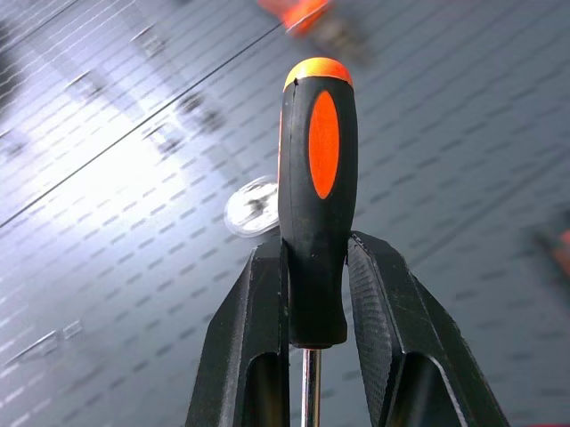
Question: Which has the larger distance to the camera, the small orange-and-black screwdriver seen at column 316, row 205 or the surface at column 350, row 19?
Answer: the surface at column 350, row 19

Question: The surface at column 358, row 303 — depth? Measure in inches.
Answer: approx. 3.4 inches

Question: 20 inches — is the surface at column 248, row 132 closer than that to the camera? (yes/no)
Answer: yes

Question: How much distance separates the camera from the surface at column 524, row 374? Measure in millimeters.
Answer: approx. 224 millimeters

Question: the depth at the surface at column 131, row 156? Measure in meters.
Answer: approx. 0.377 meters

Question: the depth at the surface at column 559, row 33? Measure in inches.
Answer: approx. 11.9 inches

